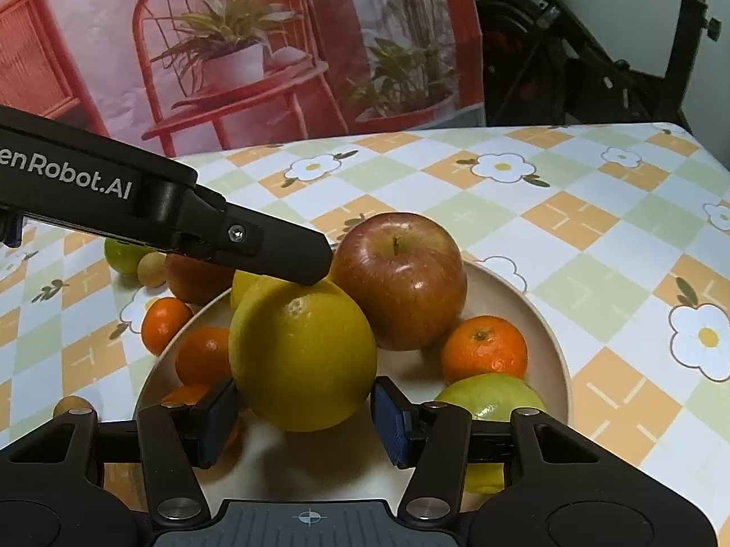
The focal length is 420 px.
Longest visible extent of the mandarin (centimeters)? No need to be exact. Just the number.
Answer:
3
What's the depth to the mandarin (centimeters)? No need to be exact. Just the number.
Answer:
23
Which object has the greater depth, the green-yellow fruit or the cream plate?
Answer:
cream plate
Let me check the distance from the green-yellow fruit at pixel (491, 394) to the big yellow citrus at pixel (302, 355). [centimeters] No need to be exact. Just the number.
Answer:
7
If I'm looking through this camera, how far away is the big yellow citrus (centimeters)? No need to be exact. Just the number.
Answer:
12
